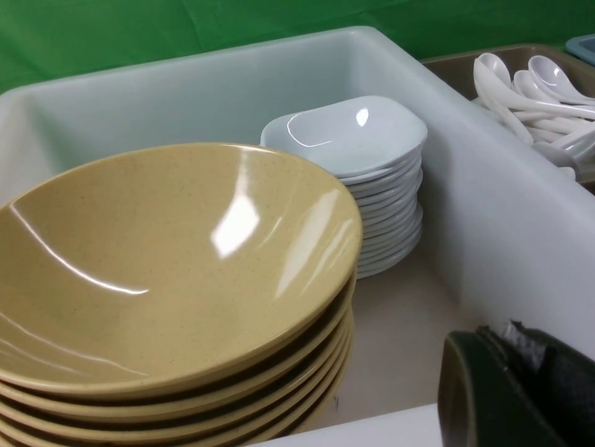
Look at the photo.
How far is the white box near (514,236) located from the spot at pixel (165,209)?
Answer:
The distance is about 23.2 cm.
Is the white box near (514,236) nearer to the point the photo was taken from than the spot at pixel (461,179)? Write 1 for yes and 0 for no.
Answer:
1
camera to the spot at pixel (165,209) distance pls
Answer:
About 38.5 cm from the camera.
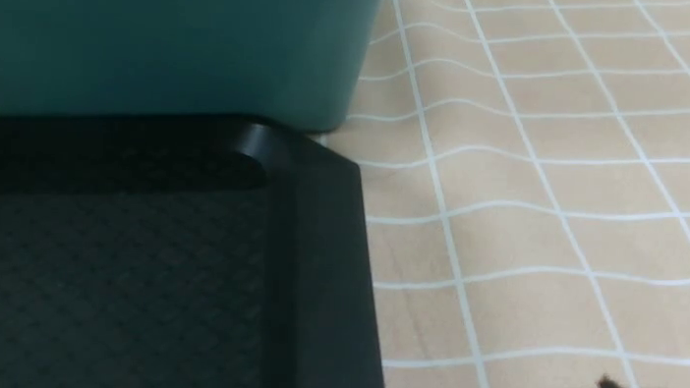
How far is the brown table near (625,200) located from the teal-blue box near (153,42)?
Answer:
The distance is about 21.1 cm.
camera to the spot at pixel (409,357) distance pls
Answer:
About 31.5 cm from the camera.
